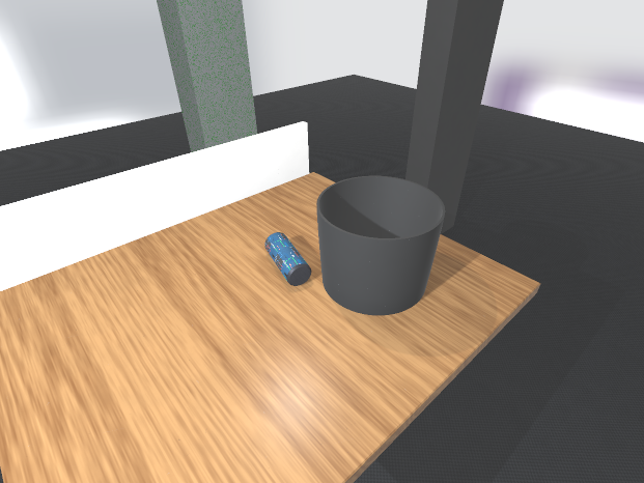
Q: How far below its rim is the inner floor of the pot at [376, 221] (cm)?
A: 17.3
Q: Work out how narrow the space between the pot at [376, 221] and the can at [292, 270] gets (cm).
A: 2.0
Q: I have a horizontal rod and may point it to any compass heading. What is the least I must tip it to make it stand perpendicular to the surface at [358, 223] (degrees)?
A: 3
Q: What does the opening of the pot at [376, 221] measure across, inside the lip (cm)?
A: 21.9
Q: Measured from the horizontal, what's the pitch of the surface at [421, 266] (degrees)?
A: 87
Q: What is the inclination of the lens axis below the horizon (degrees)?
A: 35
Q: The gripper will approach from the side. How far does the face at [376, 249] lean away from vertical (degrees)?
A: 1
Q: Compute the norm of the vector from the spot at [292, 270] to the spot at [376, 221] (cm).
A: 22.1
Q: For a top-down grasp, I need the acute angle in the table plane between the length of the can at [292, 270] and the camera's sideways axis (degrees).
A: 63
